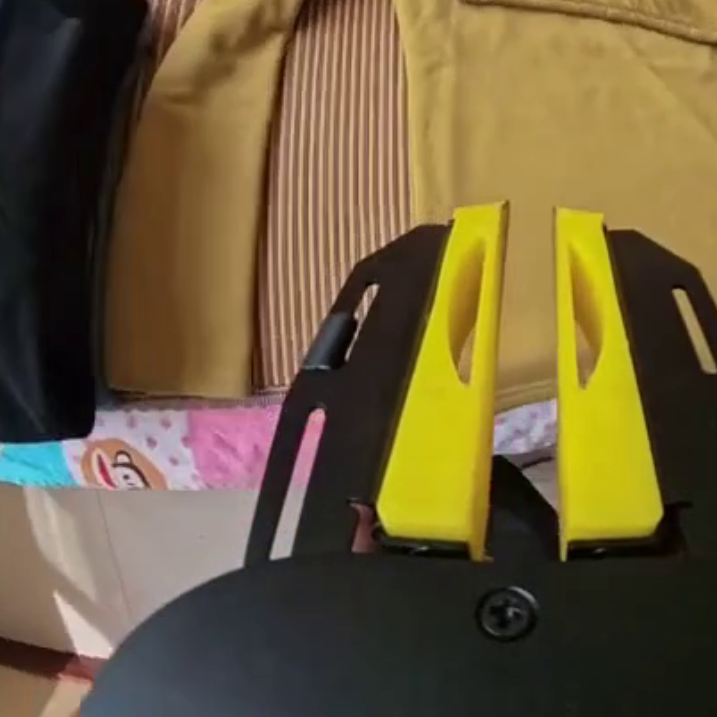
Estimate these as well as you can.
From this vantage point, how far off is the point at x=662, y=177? 40.1 centimeters.
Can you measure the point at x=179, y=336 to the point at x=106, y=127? 17.0 centimeters.
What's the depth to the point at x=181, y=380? 39.7 centimeters.
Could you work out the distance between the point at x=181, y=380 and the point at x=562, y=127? 38.7 centimeters.
